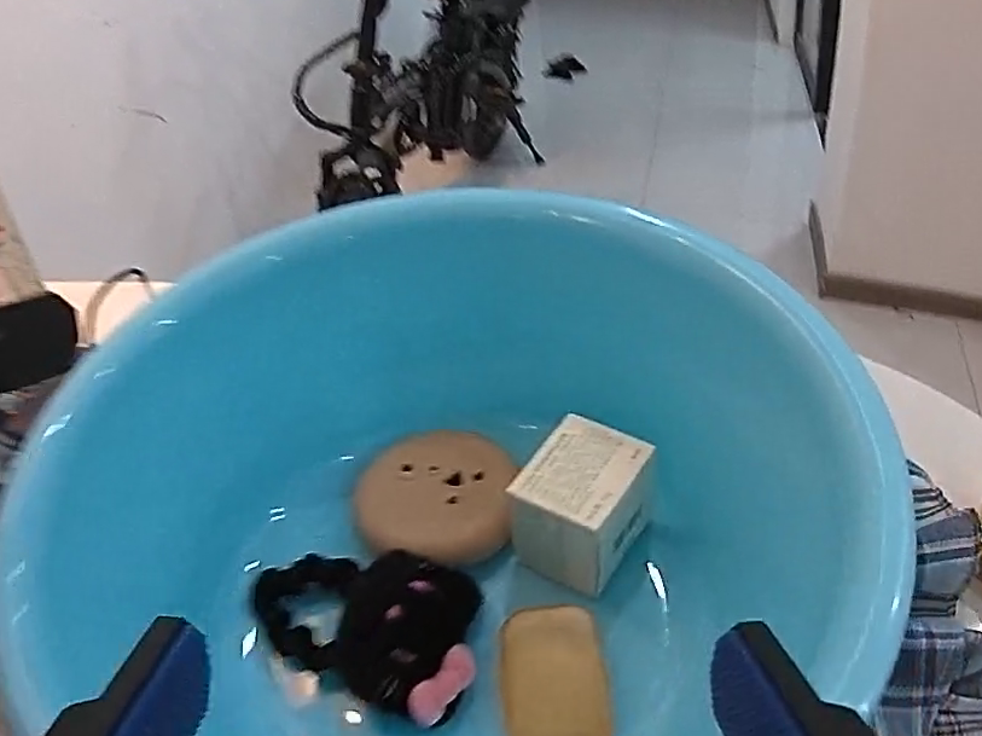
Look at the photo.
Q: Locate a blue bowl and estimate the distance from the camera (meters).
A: x=820, y=392, 0.226m
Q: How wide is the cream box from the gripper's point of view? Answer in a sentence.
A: It measures about 0.054m.
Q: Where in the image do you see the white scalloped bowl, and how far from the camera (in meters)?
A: This photo doesn't show any white scalloped bowl.
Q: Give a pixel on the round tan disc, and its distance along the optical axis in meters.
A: x=436, y=497, 0.339m
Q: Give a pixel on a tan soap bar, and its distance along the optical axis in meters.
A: x=555, y=682, 0.271m
